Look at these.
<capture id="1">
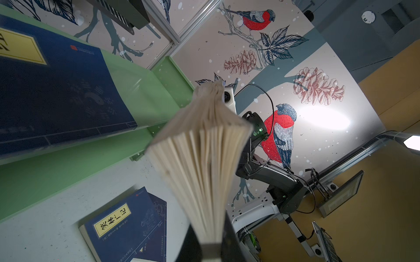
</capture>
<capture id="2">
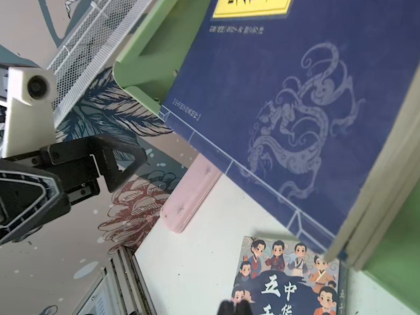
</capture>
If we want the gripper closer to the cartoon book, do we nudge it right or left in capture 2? Right.
